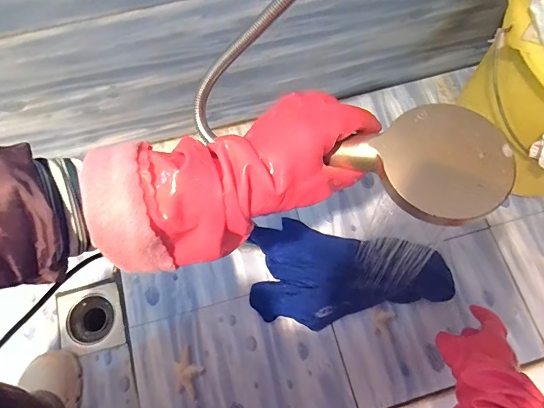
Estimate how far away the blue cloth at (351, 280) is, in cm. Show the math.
Opposite edges: (248, 241), (454, 280)
Physical size ≈ 32.2 cm
Size in pixels = √((454 - 248)² + (280 - 241)²) = 210 px
Focal length ≈ 390 px
Depth = focal length · physical size / size in pixels = 390 · 32.2 / 210 = 59.8 cm
